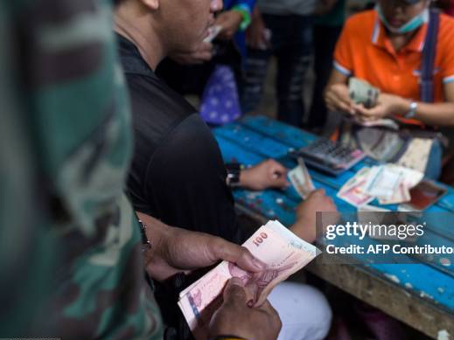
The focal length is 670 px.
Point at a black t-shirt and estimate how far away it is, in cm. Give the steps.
Pixel: (174, 156)
Opposite edges: (120, 36), (211, 233)
Apparent span = sqrt((211 - 120)^2 + (233 - 36)^2) = 217 px
True span: about 43.6 cm
Depth = focal length * true span / apparent span = 670 * 43.6 / 217 = 134.6 cm
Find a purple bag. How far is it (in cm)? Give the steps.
Pixel: (220, 97)
Opposite edges: (218, 124), (223, 65)
Apparent span = sqrt((223 - 218)^2 + (124 - 65)^2) = 59 px
True span: about 22.8 cm
Depth = focal length * true span / apparent span = 670 * 22.8 / 59 = 258.9 cm
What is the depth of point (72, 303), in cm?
83.7
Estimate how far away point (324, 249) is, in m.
1.577
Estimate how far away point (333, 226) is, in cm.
162.1
